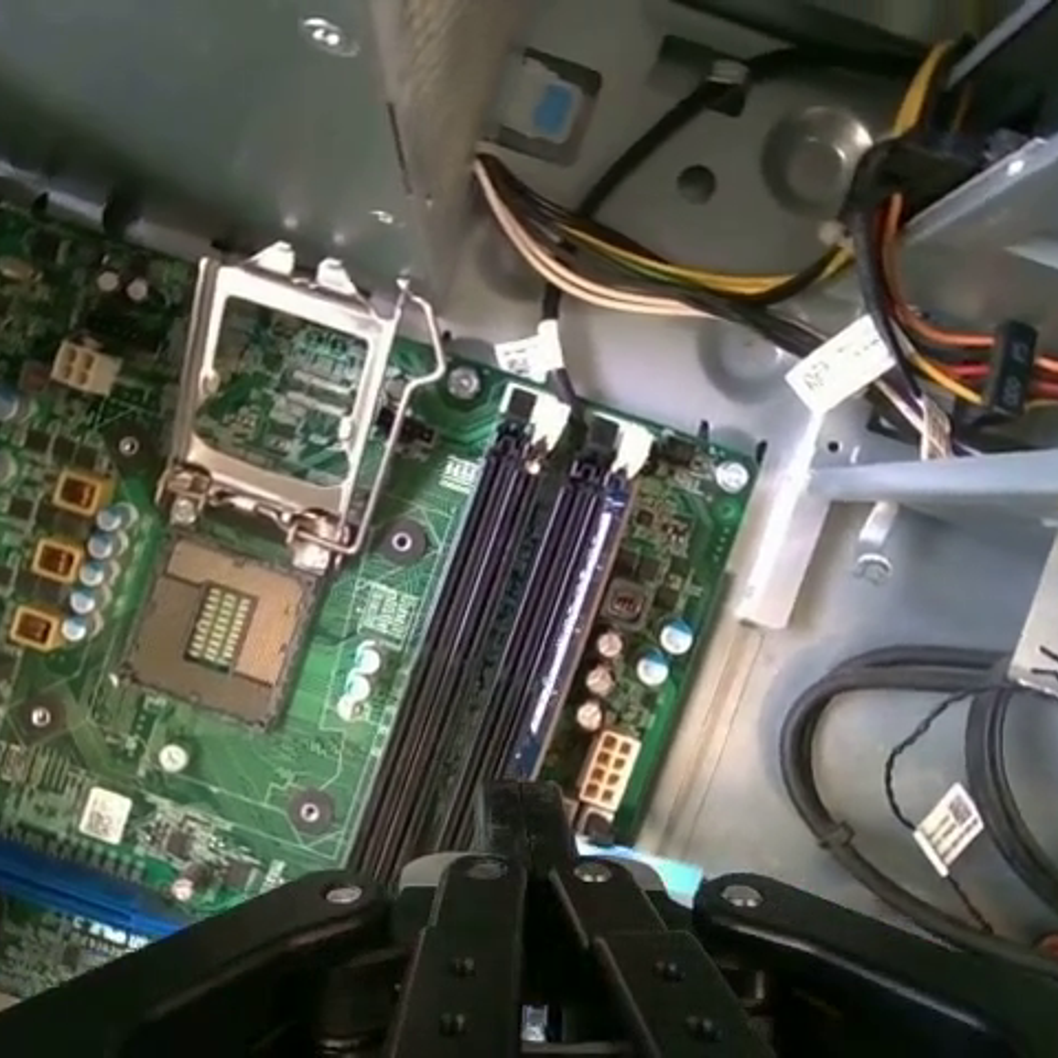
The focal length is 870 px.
How far away from the viewer does the chip socket at (223, 618) sit in cm?
About 22.6 cm
Edge to edge, how wide is the chip socket at (223, 618) in cm?
About 4.1 cm
